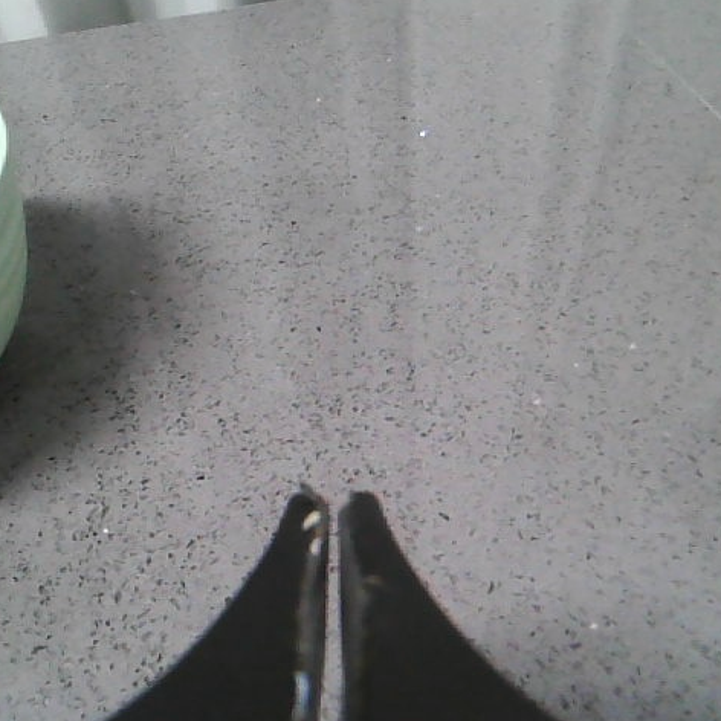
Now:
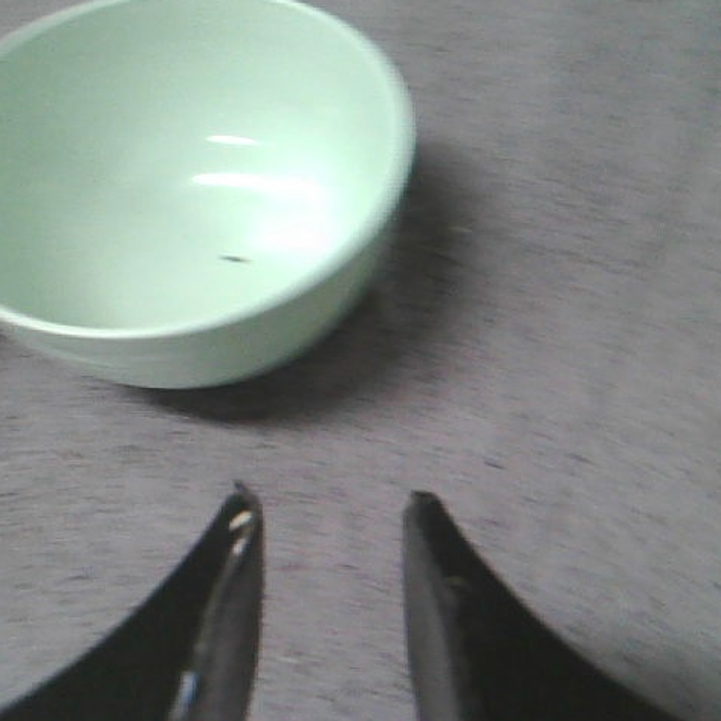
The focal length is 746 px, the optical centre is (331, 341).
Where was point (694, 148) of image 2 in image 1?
[357, 146]
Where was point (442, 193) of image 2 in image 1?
[123, 240]
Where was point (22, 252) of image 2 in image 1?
out of view
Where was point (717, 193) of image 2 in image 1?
[383, 176]
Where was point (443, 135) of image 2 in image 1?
[120, 191]
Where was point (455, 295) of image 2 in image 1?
[145, 327]
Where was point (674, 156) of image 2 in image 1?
[340, 156]
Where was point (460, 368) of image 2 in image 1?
[156, 395]
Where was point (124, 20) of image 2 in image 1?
out of view
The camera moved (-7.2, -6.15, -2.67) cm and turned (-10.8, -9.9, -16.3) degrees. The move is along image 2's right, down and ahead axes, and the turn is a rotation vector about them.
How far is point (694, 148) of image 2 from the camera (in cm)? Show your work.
In image 1: (357, 146)
Lens distortion: small
Without the rotation = (357, 146) rotated by (10.8, 9.9, 16.3) degrees = (574, 16)
Shift in y = 16 - 148 = -132 px
Pixels from centre = 16 - 341 = -325 px
Depth = (focal length * move down - pixels from centre * move ahead) / shift = (746 * (-6.15) - (-325) * (-2.67)) / (-132) = (-4587.9 - 867.75) / (-132) = -5455.65 / (-132) = 41.3 cm
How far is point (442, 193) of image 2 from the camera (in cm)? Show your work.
In image 1: (123, 240)
Lens distortion: small
Without the rotation = (123, 240) rotated by (10.8, 9.9, 16.3) degrees = (306, 60)
Shift in x = 306 - 442 = -136 px
Pixels from centre = 306 - 331 = -25 px
Depth = (focal length * move right - pixels from centre * move ahead) / shift = (746 * (-7.2) - (-25) * (-2.67)) / (-136) = (-5371.2 - 66.75) / (-136) = -5437.95 / (-136) = 40.0 cm
